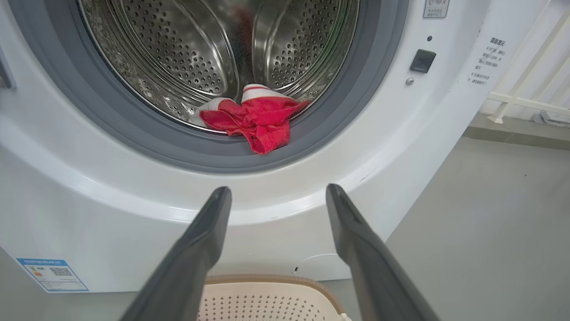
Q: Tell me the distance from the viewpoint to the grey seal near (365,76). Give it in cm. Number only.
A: 24.0
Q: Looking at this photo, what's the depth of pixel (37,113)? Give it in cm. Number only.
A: 21.2
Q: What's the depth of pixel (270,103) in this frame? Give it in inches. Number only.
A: 12.5
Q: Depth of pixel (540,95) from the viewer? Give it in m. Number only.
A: 1.324
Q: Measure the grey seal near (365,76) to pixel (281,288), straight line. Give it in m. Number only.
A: 0.322
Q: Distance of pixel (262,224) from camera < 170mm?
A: no
